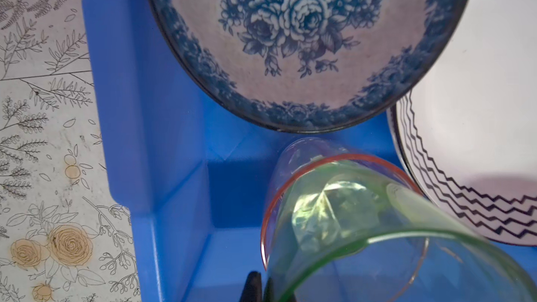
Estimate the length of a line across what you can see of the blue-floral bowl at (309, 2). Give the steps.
Real size ≈ 10.9 cm
Edges: (156, 18), (458, 18)
Size in pixels = 458 - 156 = 302 px
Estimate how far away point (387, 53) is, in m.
0.112
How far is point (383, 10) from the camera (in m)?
0.120
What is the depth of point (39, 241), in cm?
22.6
